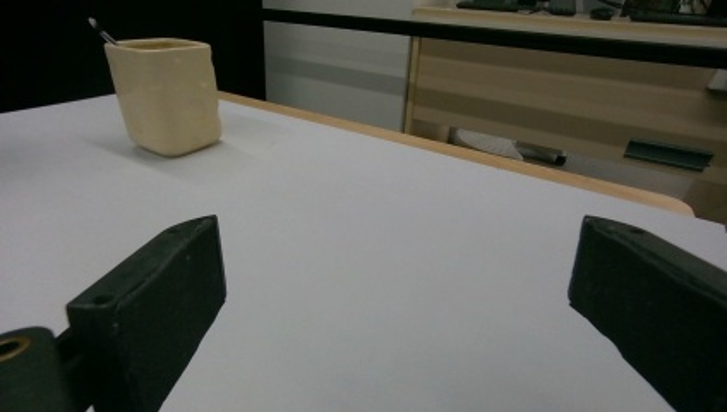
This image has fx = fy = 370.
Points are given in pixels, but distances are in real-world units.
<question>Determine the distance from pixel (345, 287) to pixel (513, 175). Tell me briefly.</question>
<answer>That's roughly 25.3 cm.</answer>
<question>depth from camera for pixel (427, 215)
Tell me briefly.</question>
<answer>About 32.2 cm.</answer>
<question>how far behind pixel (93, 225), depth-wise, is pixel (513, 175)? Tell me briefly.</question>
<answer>My estimate is 11.7 cm.</answer>
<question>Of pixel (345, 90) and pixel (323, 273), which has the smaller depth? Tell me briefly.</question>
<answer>Pixel (323, 273), it seems.</answer>
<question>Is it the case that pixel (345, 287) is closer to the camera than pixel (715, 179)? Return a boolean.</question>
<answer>true</answer>
